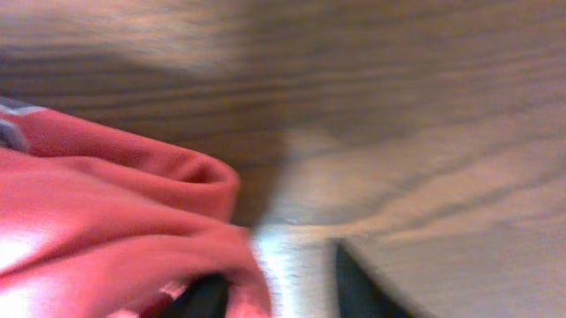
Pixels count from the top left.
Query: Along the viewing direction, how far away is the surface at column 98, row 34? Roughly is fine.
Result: 12 cm
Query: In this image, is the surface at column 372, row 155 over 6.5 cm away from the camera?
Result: Yes
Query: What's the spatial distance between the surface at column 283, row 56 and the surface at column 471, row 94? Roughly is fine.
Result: 9 cm
